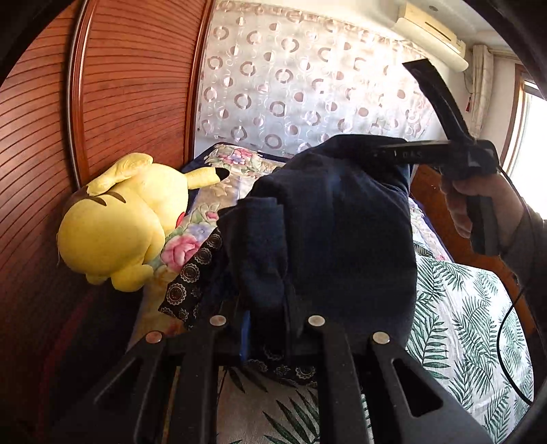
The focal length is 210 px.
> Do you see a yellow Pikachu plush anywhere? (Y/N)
Y
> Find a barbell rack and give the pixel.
This photo doesn't show any barbell rack.
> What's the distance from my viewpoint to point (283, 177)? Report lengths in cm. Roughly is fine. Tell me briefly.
Roughly 15 cm.
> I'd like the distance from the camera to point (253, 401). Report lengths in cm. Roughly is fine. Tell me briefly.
Looks like 12 cm.
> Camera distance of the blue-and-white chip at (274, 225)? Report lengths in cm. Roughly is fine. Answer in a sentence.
No blue-and-white chip in view, so I can't say.
